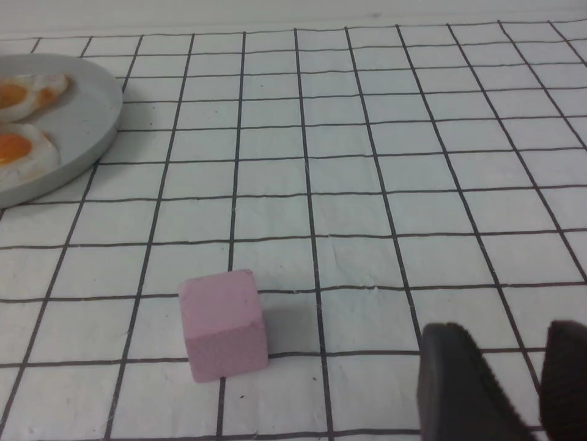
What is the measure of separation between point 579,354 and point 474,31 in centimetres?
49.4

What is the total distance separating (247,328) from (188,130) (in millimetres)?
219

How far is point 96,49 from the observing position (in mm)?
515

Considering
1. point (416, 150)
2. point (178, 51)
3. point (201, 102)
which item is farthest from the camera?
point (178, 51)

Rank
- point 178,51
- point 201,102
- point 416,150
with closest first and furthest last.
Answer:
point 416,150
point 201,102
point 178,51

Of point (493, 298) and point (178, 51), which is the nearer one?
point (493, 298)

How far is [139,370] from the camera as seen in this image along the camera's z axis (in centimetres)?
26.4

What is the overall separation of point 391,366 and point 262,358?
2.44 inches

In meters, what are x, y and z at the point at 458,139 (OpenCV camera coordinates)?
(0.118, -0.058, 0.403)

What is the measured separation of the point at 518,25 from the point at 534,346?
0.38 metres

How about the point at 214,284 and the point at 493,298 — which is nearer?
the point at 214,284

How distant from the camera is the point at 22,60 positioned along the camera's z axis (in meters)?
0.46

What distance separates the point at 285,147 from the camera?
1.304 feet

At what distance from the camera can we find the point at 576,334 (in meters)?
0.10

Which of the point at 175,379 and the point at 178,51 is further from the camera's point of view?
the point at 178,51

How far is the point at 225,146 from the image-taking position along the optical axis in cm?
40.1

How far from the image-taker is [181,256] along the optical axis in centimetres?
32.0

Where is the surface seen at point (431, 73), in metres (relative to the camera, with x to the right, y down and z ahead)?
(0.117, -0.124, 0.475)

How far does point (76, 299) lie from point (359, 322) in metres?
0.15

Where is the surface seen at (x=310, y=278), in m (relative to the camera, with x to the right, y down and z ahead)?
(0.010, 0.032, 0.305)

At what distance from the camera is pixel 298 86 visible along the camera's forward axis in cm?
46.2

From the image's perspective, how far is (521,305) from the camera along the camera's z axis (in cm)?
29.0

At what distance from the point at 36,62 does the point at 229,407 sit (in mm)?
352
